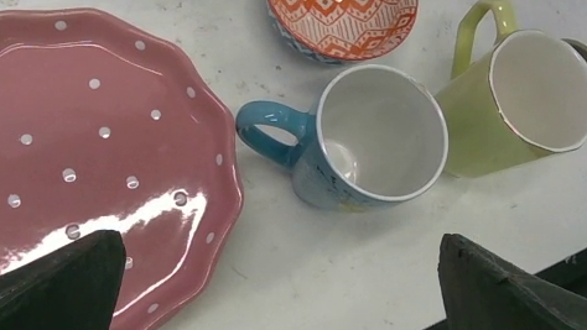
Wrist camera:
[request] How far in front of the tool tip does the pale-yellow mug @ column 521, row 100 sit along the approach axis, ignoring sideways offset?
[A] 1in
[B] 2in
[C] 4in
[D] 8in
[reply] D
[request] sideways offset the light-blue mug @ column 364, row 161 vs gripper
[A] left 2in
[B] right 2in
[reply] B
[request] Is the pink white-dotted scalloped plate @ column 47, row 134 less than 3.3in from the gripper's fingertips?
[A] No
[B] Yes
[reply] A
